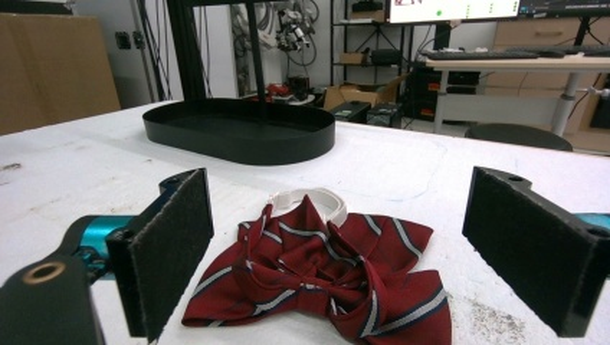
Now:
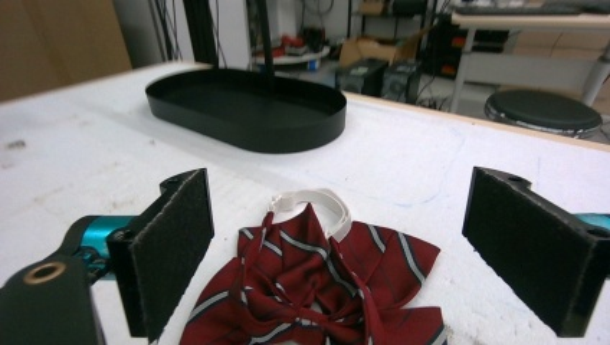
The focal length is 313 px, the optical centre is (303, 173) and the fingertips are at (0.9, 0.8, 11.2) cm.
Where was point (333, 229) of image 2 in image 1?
[331, 216]
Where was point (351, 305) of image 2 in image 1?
[353, 273]
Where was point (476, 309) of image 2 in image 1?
[472, 278]
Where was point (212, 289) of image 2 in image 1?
[215, 267]
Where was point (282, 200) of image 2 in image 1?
[280, 197]
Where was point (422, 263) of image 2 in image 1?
[417, 242]
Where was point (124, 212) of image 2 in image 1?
[123, 214]
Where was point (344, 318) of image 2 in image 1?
[347, 283]
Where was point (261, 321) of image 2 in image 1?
[266, 284]
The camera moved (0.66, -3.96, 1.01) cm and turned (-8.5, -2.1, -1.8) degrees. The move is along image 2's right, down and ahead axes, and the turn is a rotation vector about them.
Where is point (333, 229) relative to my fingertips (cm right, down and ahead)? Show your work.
In image 1: (331, 216)
Lens distortion: small
Without the rotation = (331, 216) rotated by (8.5, 2.1, 1.8) degrees = (342, 170)
Disparity in y = 170 - 229 = -59 px
Pixels from centre = 170 - 173 = -3 px
Depth = (focal length · move down - pixels from centre · move ahead) / disparity = (313 · (-3.96) - (-3) · 1.01) / (-59) = (-1239.48 - (-3.03)) / (-59) = -1236.45 / (-59) = 21.0 cm
Right of the camera = (x - centre x) · depth / focal length = (333 - 303) · 21.0 / 313 = 2.0 cm
Down from the camera = (y - centre y) · depth / focal length = (229 - 173) · 21.0 / 313 = 3.8 cm
Offset = (right, down, depth) - fingertips = (2.0, 3.8, 21.0) - (0.9, 0.8, 11.2) = (1.1, 3.0, 9.8) cm
Would the fingertips close on that exact spot? no
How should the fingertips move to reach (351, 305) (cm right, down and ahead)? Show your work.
In image 1: (353, 273)
Lens distortion: small
Without the rotation = (353, 273) rotated by (8.5, 2.1, 1.8) degrees = (360, 226)
Disparity in y = 226 - 305 = -79 px
Pixels from centre = 226 - 173 = 53 px
Depth = (focal length · move down - pixels from centre · move ahead) / disparity = (313 · (-3.96) - 53 · 1.01) / (-79) = (-1239.48 - 53.53) / (-79) = -1293.01 / (-79) = 16.4 cm
Right of the camera = (x - centre x) · depth / focal length = (351 - 303) · 16.4 / 313 = 2.5 cm
Down from the camera = (y - centre y) · depth / focal length = (305 - 173) · 16.4 / 313 = 6.9 cm
Offset = (right, down, depth) - fingertips = (2.5, 6.9, 16.4) - (0.9, 0.8, 11.2) = (1.6, 6.1, 5.2) cm
Would the fingertips close on that exact spot? no
